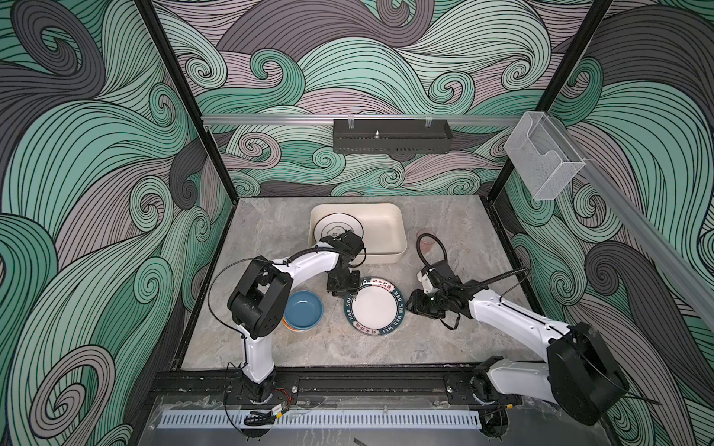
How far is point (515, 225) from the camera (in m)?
1.13
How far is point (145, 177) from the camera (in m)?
0.74
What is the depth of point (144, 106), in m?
0.74
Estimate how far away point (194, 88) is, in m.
0.91
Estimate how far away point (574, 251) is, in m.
0.84
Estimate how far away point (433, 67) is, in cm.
86.3
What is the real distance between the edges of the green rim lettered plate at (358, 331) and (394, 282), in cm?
20.1
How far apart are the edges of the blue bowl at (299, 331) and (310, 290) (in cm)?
12.0
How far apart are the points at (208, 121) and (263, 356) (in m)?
0.82
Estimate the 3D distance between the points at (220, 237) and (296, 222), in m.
0.33
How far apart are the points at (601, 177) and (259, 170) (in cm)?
116.6
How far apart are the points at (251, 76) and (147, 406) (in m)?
1.00
